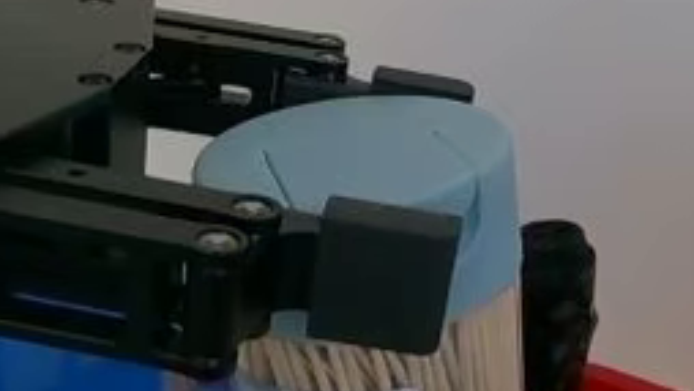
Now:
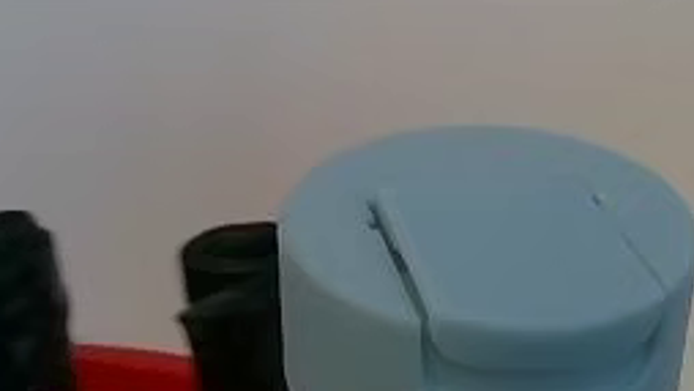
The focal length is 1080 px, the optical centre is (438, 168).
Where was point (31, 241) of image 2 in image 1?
[579, 255]
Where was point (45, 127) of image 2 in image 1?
[544, 146]
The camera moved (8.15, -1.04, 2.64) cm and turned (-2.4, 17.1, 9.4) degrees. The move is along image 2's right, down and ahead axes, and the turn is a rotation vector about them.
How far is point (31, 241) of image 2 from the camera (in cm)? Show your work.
Match in image 1: (579, 255)
Lens distortion: small
With the camera's turn undone = (579, 255) rotated by (2.4, -17.1, -9.4) degrees = (264, 212)
Parallax in x = 264 - 31 = 233 px
Pixels from centre = 264 - 438 = -174 px
Depth = (focal length * move right - pixels from centre * move ahead) / parallax = (1080 * 8.15 - (-174) * 2.64) / 233 = (8802 - (-459.36)) / 233 = 9261.36 / 233 = 39.7 cm
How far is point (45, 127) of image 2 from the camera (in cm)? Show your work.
Match in image 1: (544, 146)
Lens distortion: small
With the camera's turn undone = (544, 146) rotated by (2.4, -17.1, -9.4) degrees = (211, 109)
Parallax in x = 211 - 45 = 166 px
Pixels from centre = 211 - 438 = -227 px
Depth = (focal length * move right - pixels from centre * move ahead) / parallax = (1080 * 8.15 - (-227) * 2.64) / 166 = (8802 - (-599.28)) / 166 = 9401.28 / 166 = 56.6 cm
